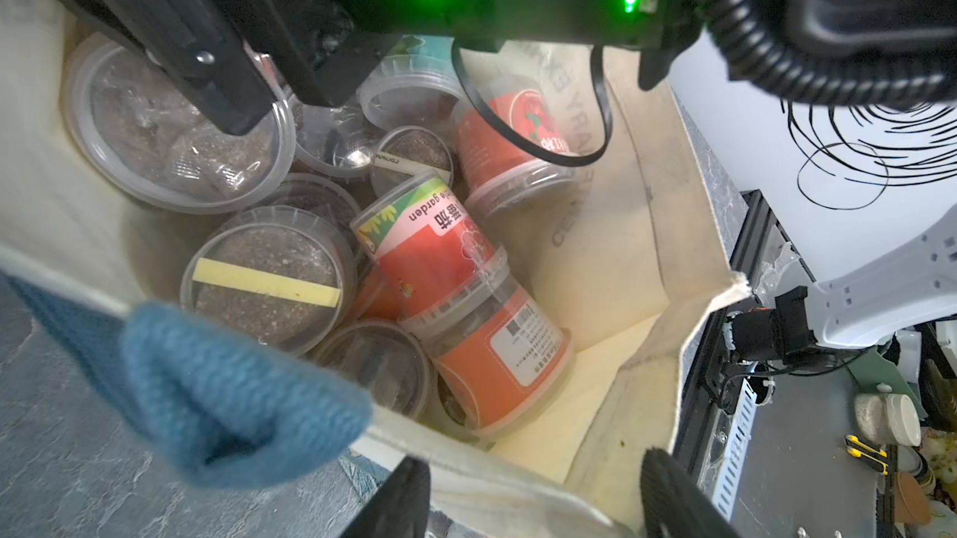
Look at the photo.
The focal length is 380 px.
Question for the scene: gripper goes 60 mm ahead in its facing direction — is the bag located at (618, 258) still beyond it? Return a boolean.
true
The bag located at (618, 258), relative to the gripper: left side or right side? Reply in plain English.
The bag located at (618, 258)? right.
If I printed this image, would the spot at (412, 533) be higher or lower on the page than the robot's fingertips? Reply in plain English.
In the image, the spot at (412, 533) appears lower than the robot's fingertips.
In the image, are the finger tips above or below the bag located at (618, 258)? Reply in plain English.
The finger tips appear below the bag located at (618, 258) in the image.
